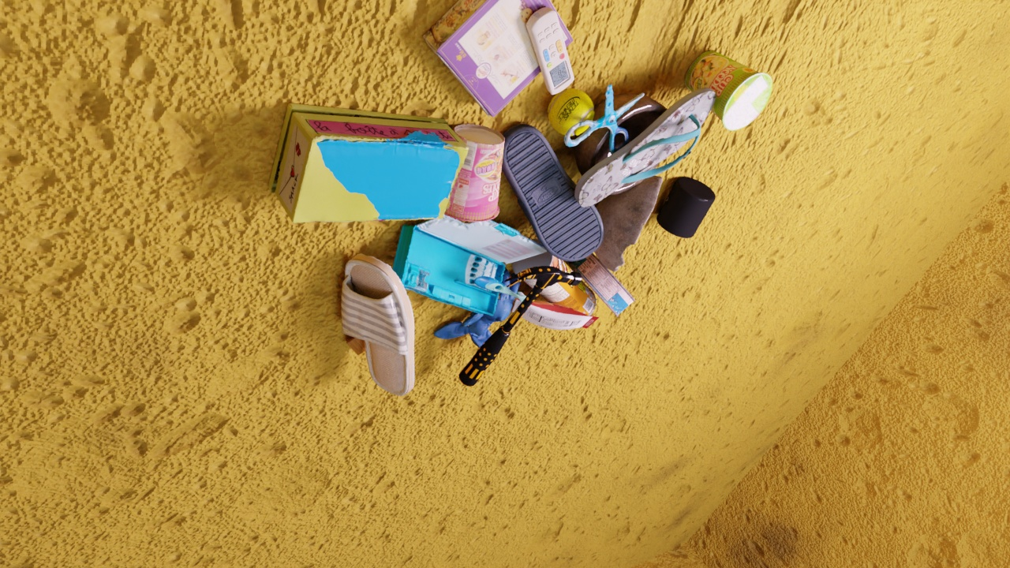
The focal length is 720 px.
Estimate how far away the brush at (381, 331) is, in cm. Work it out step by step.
Edges: (343, 319), (412, 344)
Actual span across the view ~ 11.8 cm
Span in the image = sqrt((412 - 343)**2 + (344 - 319)**2) = 73 px
Depth = focal length * actual span / span in the image = 720 * 11.8 / 73 = 116.4 cm
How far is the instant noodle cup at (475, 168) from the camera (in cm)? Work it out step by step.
Edges: (481, 125), (471, 222)
Actual span across the view ~ 13.4 cm
Span in the image = sqrt((481 - 471)**2 + (222 - 125)**2) = 98 px
Depth = focal length * actual span / span in the image = 720 * 13.4 / 98 = 98.4 cm
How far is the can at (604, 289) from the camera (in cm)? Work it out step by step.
Edges: (583, 261), (626, 308)
Actual span across the view ~ 11.7 cm
Span in the image = sqrt((626 - 583)**2 + (308 - 261)**2) = 64 px
Depth = focal length * actual span / span in the image = 720 * 11.7 / 64 = 131.6 cm
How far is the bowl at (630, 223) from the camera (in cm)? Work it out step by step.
Edges: (660, 176), (608, 269)
Actual span across the view ~ 18.0 cm
Span in the image = sqrt((660 - 608)**2 + (269 - 176)**2) = 107 px
Depth = focal length * actual span / span in the image = 720 * 18.0 / 107 = 121.1 cm
